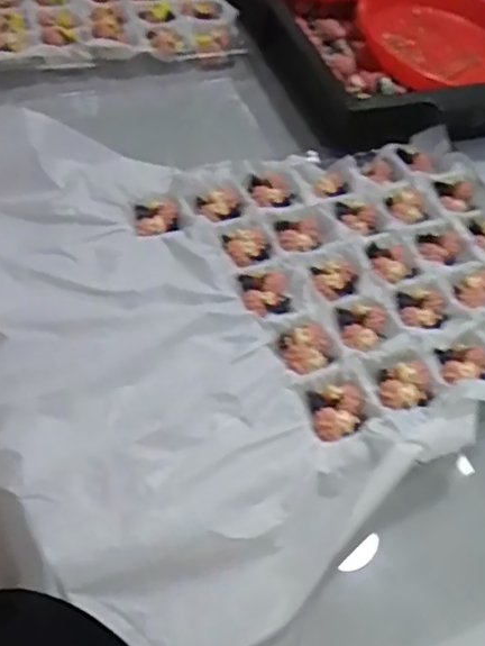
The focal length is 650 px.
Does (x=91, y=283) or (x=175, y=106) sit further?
(x=175, y=106)

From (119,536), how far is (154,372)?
0.097 meters

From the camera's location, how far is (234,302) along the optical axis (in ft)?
1.364

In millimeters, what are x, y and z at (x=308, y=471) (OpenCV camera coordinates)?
(36, 80, 346)

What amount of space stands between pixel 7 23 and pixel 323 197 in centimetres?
36.8

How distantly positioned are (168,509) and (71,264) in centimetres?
18.0

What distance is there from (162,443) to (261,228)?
189mm

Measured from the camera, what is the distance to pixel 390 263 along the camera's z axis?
17.65 inches

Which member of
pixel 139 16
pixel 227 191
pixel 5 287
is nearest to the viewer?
pixel 5 287

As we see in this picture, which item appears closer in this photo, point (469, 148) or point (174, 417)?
point (174, 417)

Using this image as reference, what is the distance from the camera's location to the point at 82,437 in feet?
1.131

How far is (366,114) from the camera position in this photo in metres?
0.525

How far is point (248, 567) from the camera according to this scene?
0.322 metres

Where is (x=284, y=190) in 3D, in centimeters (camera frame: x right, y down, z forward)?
(3.2, -10.0, 49.8)

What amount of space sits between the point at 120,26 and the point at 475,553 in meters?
0.567

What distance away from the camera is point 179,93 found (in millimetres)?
652

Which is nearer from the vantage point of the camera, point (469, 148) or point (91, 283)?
point (91, 283)

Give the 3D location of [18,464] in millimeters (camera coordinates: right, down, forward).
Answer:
(-114, 72, 333)

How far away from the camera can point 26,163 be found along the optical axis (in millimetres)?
439

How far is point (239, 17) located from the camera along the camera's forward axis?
0.651 metres

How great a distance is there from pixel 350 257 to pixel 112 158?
18.7 centimetres

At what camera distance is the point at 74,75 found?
2.016ft

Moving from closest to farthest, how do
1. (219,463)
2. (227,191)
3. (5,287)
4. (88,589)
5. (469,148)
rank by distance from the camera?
(88,589), (219,463), (5,287), (227,191), (469,148)
